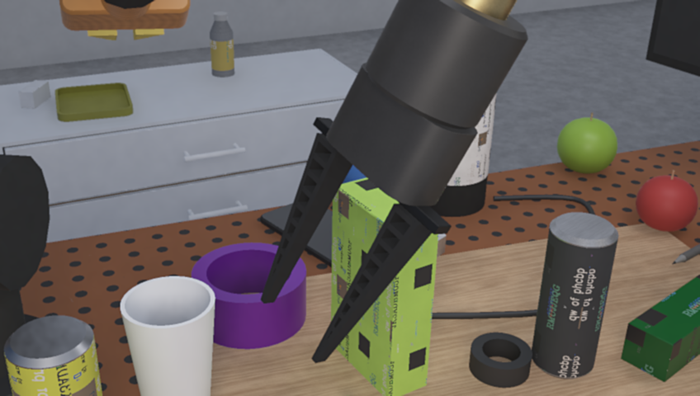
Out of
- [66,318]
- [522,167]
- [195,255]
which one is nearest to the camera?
[66,318]

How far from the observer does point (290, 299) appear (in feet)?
2.394

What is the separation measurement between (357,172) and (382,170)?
48.1cm

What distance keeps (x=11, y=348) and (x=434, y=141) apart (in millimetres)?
285

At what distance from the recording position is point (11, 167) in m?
0.582

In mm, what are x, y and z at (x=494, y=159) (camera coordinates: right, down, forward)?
(526, -140, 3075)

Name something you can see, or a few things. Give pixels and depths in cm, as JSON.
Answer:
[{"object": "box", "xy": [400, 308], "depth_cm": 63.8}]

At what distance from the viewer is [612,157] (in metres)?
1.047

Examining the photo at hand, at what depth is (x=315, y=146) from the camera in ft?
1.670

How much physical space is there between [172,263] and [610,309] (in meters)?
0.433

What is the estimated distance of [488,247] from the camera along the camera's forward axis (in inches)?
35.42

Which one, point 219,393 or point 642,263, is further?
point 642,263

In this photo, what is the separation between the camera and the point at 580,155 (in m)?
1.039

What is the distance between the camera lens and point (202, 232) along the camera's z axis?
3.007 ft

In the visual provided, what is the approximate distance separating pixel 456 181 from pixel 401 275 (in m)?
0.336

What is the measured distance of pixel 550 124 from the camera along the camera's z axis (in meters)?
3.394

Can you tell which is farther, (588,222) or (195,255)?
(195,255)

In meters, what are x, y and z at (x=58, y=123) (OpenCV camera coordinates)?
(-0.549, -0.141, 1.584)
